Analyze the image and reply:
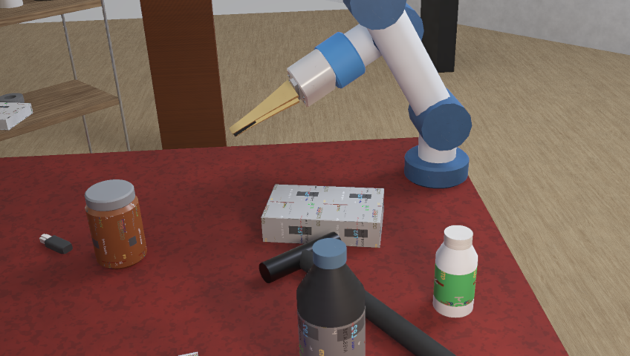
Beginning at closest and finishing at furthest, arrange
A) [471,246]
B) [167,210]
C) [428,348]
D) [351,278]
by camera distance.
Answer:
1. [351,278]
2. [428,348]
3. [471,246]
4. [167,210]

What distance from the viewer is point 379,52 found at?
0.961m

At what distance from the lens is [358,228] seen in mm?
854

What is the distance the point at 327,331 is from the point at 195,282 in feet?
0.896

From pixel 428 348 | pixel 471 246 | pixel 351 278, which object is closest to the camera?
pixel 351 278

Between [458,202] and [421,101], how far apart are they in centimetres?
15.7

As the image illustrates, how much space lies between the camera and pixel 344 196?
911mm

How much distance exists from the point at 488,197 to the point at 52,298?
1889 mm

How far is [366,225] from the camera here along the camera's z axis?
2.790 feet

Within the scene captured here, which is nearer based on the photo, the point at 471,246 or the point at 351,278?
the point at 351,278

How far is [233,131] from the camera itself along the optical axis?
95.3cm

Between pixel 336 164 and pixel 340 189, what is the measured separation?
6.50 inches

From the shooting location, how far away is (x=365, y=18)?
0.874 meters

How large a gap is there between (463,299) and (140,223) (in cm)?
40.7

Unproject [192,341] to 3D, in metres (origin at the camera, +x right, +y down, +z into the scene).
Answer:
(-0.133, 0.177, 0.714)

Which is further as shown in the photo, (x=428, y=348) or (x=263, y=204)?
(x=263, y=204)

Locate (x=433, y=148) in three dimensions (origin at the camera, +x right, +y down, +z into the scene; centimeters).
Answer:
(17.8, -4.4, 99.2)

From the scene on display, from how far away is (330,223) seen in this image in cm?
85.7

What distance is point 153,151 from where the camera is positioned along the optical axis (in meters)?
1.157

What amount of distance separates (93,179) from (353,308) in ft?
2.085

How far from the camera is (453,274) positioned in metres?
0.710

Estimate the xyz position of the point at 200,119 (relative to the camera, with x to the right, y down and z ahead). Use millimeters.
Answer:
(-472, -244, 2737)
